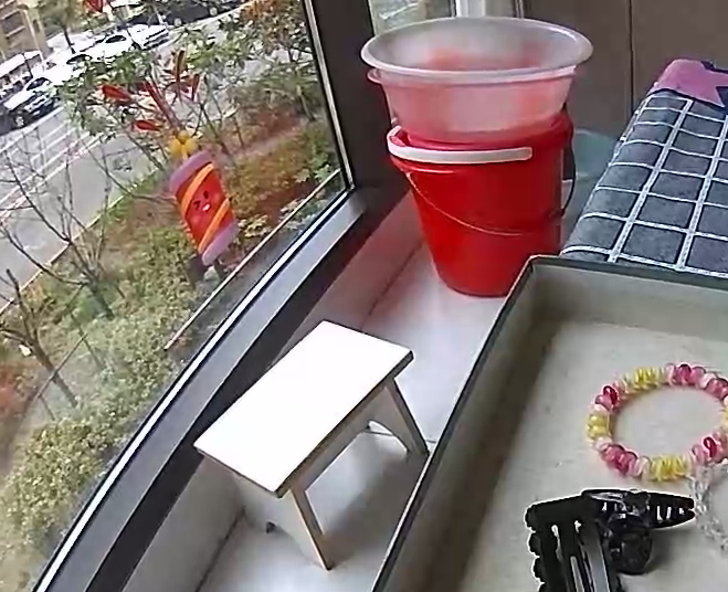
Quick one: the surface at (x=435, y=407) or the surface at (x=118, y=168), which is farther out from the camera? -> The surface at (x=435, y=407).
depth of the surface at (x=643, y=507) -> 0.216m.
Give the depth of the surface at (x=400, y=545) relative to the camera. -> 0.215m.
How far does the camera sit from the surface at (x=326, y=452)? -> 0.849m.
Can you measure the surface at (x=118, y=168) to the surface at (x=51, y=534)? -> 0.480m.
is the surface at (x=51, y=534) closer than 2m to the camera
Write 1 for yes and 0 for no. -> 1
